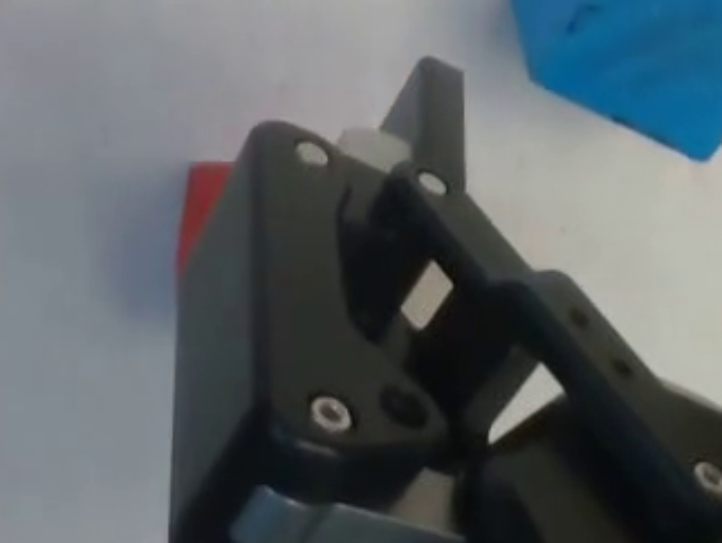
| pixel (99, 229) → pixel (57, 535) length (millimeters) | 126 |
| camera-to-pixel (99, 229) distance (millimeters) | 390 |
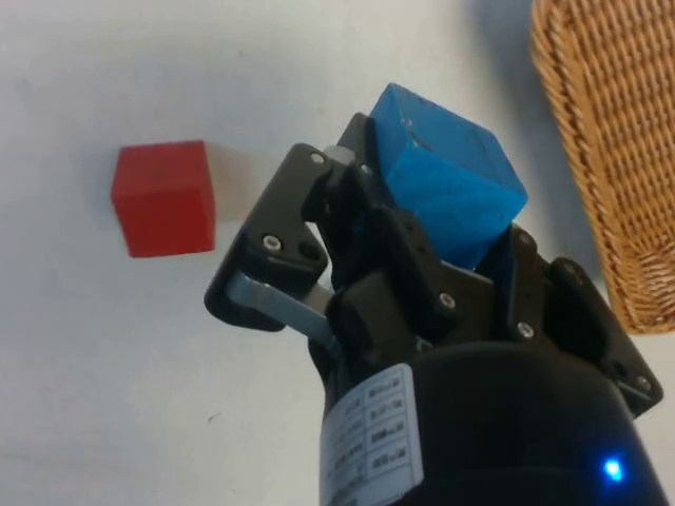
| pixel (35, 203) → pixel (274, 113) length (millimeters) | 164 |
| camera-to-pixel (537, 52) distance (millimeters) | 309 |
